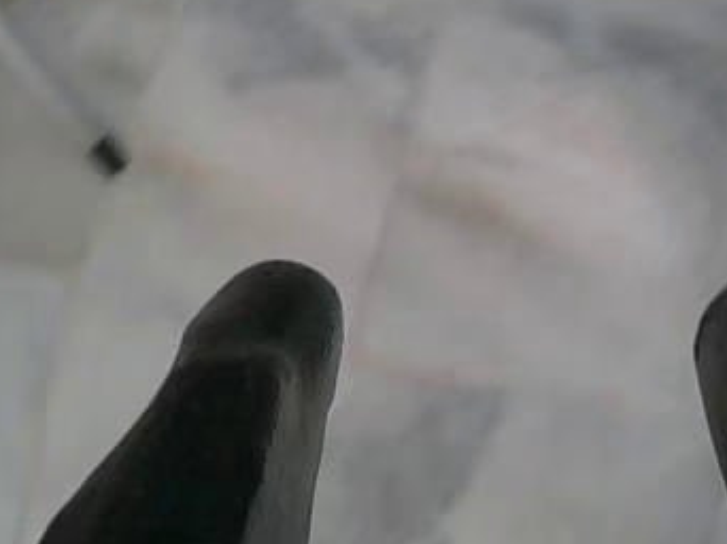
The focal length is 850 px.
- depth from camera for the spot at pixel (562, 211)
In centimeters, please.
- Roughly 71.0 cm.
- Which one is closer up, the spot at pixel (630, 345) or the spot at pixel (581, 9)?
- The nearer one is the spot at pixel (630, 345).
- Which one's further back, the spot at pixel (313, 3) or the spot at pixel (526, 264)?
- The spot at pixel (313, 3) is farther.
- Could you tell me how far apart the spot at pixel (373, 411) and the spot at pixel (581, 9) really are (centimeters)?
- It's about 40.8 cm.
